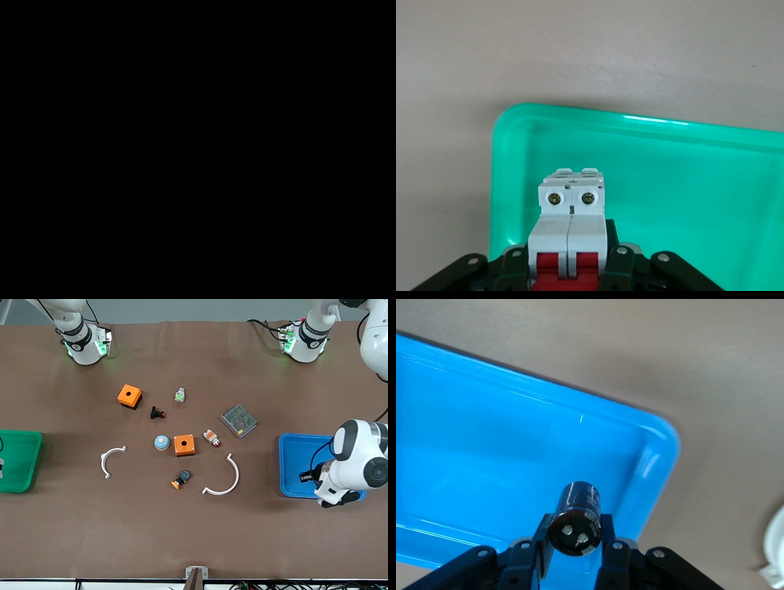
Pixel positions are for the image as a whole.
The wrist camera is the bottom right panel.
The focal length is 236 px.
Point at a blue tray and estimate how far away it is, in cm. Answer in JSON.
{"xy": [474, 456], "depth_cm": 26.4}
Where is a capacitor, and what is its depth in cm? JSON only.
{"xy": [576, 519], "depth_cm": 13.3}
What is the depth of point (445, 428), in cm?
25.2
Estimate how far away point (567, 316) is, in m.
0.211
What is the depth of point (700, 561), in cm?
31.6
